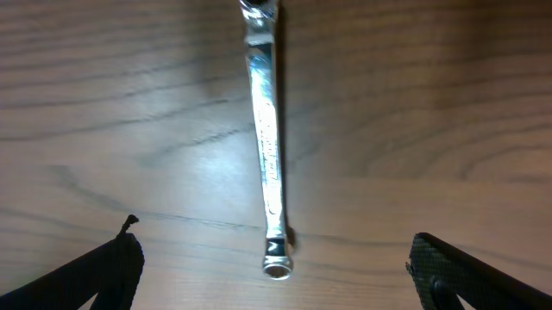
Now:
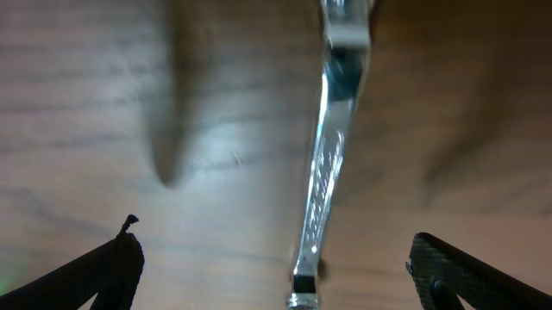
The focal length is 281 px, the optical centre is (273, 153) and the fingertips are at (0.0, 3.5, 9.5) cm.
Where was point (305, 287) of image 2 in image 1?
[276, 249]
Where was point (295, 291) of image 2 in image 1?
[267, 254]
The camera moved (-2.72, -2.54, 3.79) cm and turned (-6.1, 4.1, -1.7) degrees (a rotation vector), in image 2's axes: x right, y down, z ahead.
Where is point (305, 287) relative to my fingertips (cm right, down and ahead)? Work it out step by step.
In image 1: (276, 249)
Lens distortion: small
With the camera's turn undone = (276, 249) rotated by (6.1, -4.1, 1.7) degrees = (254, 217)
Disparity in y = 217 - 287 = -70 px
Pixels from centre = 217 - 153 = 64 px
Depth = (focal length * move down - pixels from centre * move ahead) / disparity = (281 * (-2.54) - 64 * 3.79) / (-70) = (-713.74 - 242.56) / (-70) = -956.3 / (-70) = 13.7 cm
Right of the camera = (x - centre x) * depth / focal length = (305 - 273) * 13.7 / 281 = 1.6 cm
Down from the camera = (y - centre y) * depth / focal length = (287 - 153) * 13.7 / 281 = 6.5 cm
From the fingertips = (right, down, depth) - fingertips = (1.6, 6.5, 13.7) - (0.0, 3.5, 9.5) = (1.6, 3.0, 4.2) cm
Between the fingers? no
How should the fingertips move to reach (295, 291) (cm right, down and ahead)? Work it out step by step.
In image 1: (267, 254)
Lens distortion: small
With the camera's turn undone = (267, 254) rotated by (6.1, -4.1, 1.7) degrees = (245, 221)
Disparity in y = 221 - 291 = -70 px
Pixels from centre = 221 - 153 = 68 px
Depth = (focal length * move down - pixels from centre * move ahead) / disparity = (281 * (-2.54) - 68 * 3.79) / (-70) = (-713.74 - 257.72) / (-70) = -971.46 / (-70) = 13.9 cm
Right of the camera = (x - centre x) * depth / focal length = (295 - 273) * 13.9 / 281 = 1.1 cm
Down from the camera = (y - centre y) * depth / focal length = (291 - 153) * 13.9 / 281 = 6.8 cm
From the fingertips = (right, down, depth) - fingertips = (1.1, 6.8, 13.9) - (0.0, 3.5, 9.5) = (1.1, 3.3, 4.4) cm
Between the fingers? no
